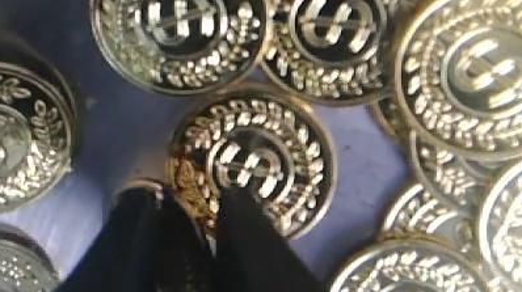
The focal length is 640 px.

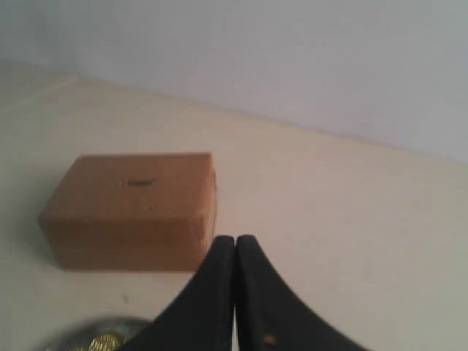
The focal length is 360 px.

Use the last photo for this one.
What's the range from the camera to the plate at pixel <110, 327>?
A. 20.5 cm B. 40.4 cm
B

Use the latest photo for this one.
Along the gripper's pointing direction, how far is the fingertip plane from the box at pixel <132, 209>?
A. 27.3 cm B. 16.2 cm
A

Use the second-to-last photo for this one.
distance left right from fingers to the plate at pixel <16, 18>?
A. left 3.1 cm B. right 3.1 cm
A

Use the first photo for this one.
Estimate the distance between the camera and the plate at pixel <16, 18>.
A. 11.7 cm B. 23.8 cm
A

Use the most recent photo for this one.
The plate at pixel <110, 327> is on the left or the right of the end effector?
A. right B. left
B

